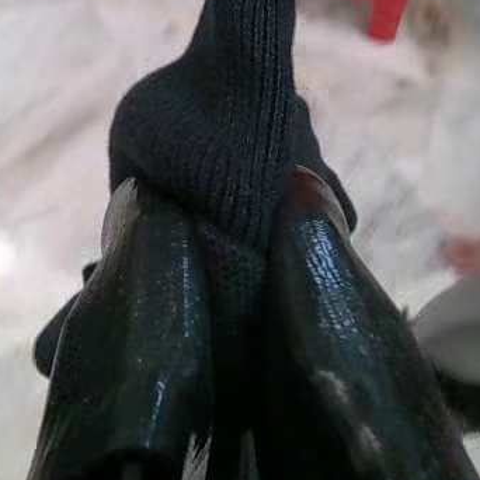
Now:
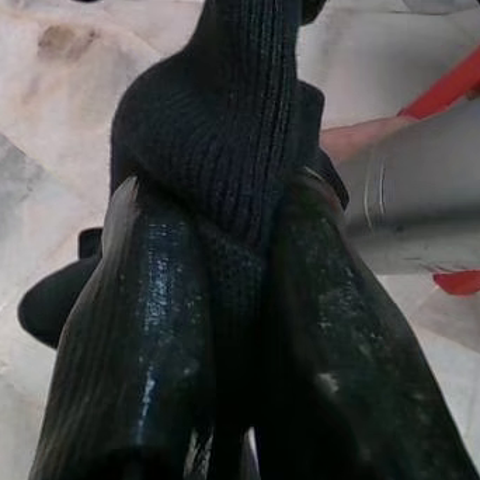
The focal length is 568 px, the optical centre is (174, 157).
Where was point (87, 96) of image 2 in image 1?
hidden
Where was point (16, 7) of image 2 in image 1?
hidden
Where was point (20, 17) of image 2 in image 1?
hidden
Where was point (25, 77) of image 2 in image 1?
hidden
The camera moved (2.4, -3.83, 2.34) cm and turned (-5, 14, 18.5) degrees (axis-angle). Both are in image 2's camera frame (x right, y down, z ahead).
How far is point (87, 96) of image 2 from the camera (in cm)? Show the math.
Match in image 1: hidden, so can't triangulate
Depth ≈ 100.8 cm
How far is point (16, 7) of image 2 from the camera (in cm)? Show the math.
Match in image 1: hidden, so can't triangulate
Depth ≈ 108.9 cm
